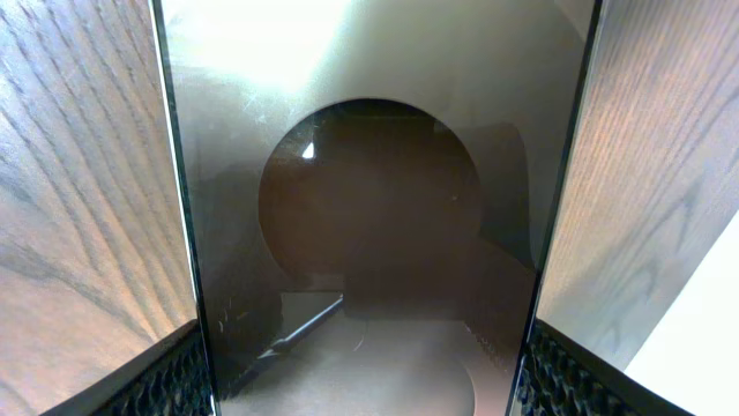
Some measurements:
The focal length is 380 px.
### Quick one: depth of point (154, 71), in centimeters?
14 centimeters

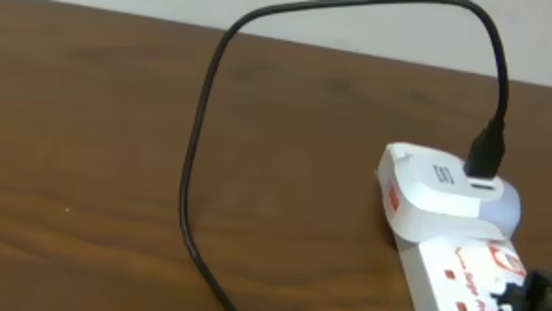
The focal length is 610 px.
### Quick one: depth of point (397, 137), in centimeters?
49 centimeters

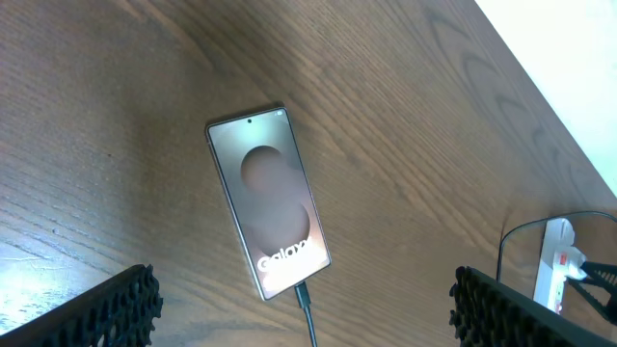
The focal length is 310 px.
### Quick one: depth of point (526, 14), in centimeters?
48 centimeters

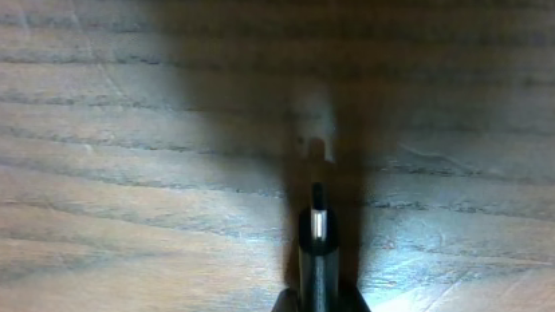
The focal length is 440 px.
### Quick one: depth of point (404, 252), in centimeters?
8 centimeters

